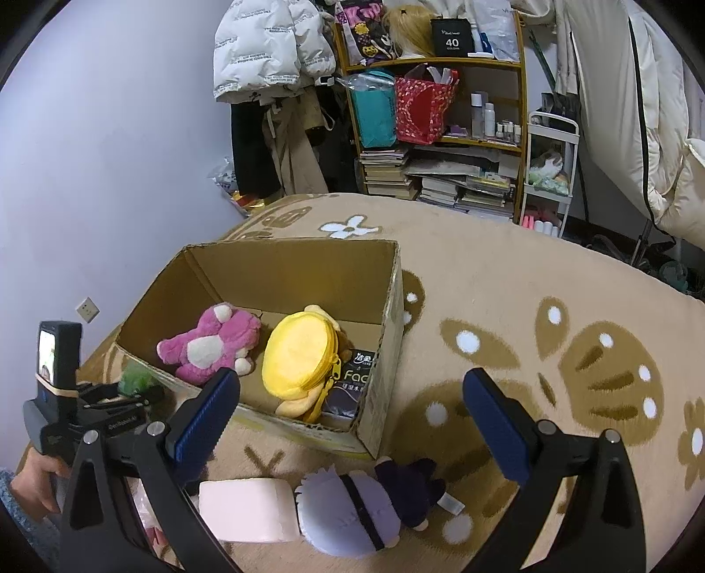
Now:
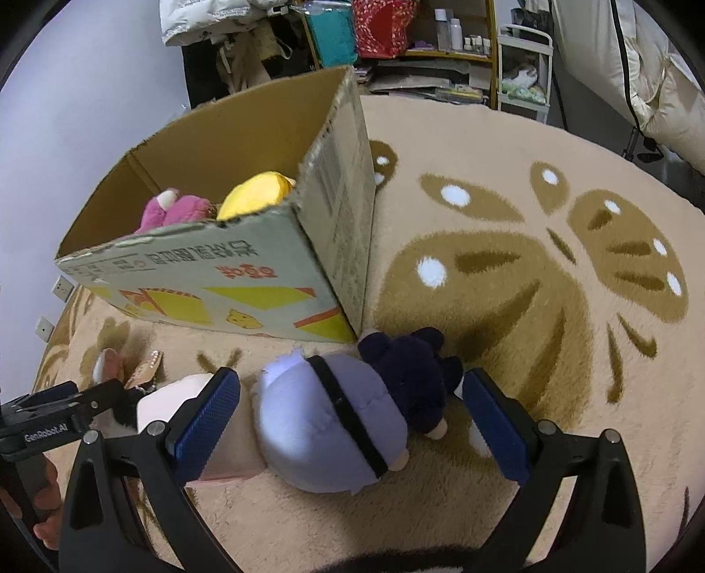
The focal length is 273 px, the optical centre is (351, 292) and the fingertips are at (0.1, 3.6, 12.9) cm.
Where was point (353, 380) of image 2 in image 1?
[370, 497]
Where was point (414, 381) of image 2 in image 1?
[409, 500]
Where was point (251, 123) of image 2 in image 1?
[304, 265]
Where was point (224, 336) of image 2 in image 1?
[269, 437]
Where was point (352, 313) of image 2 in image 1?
[373, 448]
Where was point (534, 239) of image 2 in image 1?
[524, 385]
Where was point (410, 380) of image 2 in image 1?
[406, 498]
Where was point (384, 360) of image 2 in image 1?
[391, 483]
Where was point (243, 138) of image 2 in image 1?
[295, 274]
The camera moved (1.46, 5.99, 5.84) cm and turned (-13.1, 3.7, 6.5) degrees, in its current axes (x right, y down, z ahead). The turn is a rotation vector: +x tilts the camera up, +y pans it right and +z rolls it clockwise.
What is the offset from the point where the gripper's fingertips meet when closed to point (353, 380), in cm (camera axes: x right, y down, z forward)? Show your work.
Same point in image 1: (370, 497)
Lens distortion: too large to triangulate
Depth by eye ≈ 10.8 cm
Right of the camera = (x - centre x) * depth / focal length = (353 - 351) * 10.8 / 273 = 0.1 cm
Down from the camera = (y - centre y) * depth / focal length = (380 - 292) * 10.8 / 273 = 3.5 cm
Offset = (right, down, depth) - fingertips = (0.1, 3.5, 10.8) - (0.1, 3.6, 12.9) = (0.0, -0.1, -2.1) cm
Between the fingers? yes
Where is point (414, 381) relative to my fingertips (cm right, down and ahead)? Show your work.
Same point in image 1: (409, 500)
Lens distortion: too large to triangulate
Depth by eye ≈ 11.5 cm
Right of the camera ≈ 2.8 cm
Down from the camera ≈ 4.0 cm
Offset = (right, down, depth) - fingertips = (2.8, 4.0, 11.5) - (0.1, 3.6, 12.9) = (2.7, 0.4, -1.4) cm
Between the fingers? maybe
